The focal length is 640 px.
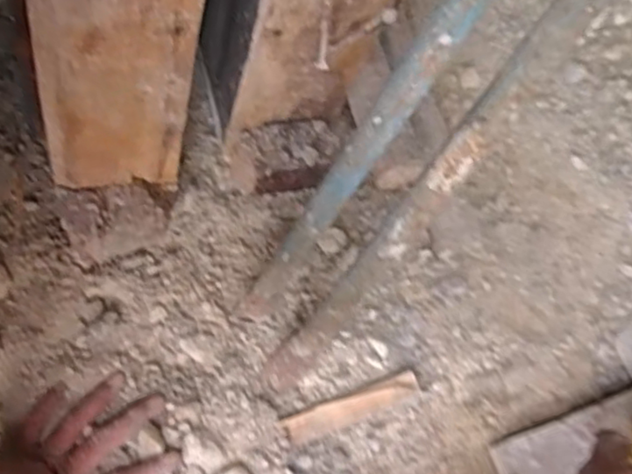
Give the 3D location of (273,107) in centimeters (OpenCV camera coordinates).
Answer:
(-3.6, -10.9, 54.0)

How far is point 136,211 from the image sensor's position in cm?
52.6

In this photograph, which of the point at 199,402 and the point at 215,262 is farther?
the point at 215,262

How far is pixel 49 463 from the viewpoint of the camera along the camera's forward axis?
1.598 ft

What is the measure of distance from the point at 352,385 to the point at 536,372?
0.15m

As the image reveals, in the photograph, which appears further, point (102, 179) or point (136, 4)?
point (102, 179)

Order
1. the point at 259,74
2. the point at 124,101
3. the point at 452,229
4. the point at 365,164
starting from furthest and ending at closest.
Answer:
the point at 452,229 > the point at 259,74 > the point at 124,101 > the point at 365,164

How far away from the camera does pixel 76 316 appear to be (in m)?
0.55

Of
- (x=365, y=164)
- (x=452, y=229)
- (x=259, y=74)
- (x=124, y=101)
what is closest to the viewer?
(x=365, y=164)

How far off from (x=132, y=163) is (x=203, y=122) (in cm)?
12.2

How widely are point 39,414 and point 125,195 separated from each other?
0.622 ft

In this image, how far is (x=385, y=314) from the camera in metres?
0.54

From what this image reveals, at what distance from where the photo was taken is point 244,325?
0.55 metres

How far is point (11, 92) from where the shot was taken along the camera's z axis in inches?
24.76

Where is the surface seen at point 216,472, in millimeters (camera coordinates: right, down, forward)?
(-78, 186, 504)

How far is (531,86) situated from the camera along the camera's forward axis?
263mm

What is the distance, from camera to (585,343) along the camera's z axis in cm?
53.4

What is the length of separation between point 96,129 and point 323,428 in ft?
0.95

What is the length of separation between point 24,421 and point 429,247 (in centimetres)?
36.6

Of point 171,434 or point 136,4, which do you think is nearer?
point 136,4

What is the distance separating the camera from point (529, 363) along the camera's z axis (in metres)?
0.52

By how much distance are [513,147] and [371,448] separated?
0.31m

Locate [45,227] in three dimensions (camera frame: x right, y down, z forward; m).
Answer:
(-0.245, -0.009, 0.576)
